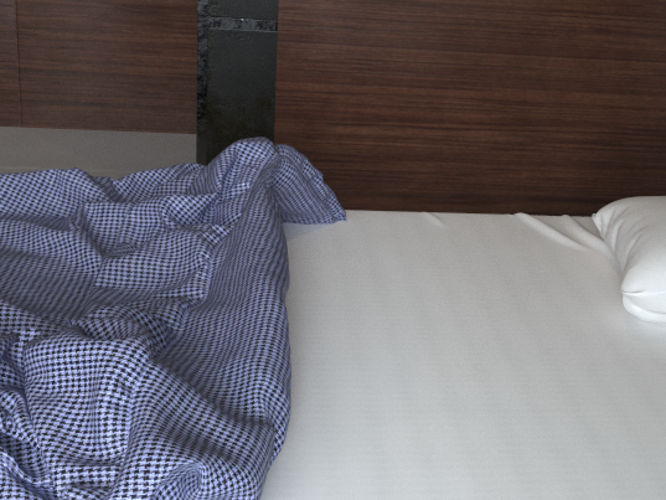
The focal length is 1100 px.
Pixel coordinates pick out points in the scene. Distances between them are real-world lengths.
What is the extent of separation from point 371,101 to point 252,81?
420 mm

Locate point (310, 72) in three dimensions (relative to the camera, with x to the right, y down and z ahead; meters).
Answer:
(-0.07, -0.60, 3.74)

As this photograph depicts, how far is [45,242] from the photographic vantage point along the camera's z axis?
2.23 m

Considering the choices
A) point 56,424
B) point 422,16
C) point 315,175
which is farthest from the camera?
point 422,16

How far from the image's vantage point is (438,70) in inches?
148

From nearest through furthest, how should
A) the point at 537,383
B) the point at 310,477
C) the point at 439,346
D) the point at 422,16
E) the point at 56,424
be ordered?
the point at 56,424 → the point at 310,477 → the point at 537,383 → the point at 439,346 → the point at 422,16

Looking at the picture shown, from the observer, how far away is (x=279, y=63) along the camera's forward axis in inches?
147

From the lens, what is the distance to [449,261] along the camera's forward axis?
97.9 inches

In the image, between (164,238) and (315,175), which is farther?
(315,175)

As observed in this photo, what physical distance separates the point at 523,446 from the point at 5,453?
77 centimetres

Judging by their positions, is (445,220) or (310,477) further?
(445,220)

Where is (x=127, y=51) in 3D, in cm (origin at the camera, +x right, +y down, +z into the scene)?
(-90, -87, 490)

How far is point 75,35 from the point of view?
4.87 m

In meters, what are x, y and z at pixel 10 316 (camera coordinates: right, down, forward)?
(-0.52, 0.11, 1.85)

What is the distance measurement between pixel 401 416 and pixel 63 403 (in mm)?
563

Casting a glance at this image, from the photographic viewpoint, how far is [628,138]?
153 inches

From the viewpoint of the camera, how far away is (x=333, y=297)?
7.43 feet

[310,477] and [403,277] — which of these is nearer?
[310,477]

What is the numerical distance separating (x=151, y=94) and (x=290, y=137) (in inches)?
53.9

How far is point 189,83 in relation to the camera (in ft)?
16.3

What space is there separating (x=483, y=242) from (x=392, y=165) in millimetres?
1303

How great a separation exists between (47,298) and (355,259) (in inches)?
28.2

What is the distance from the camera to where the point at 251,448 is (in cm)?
148
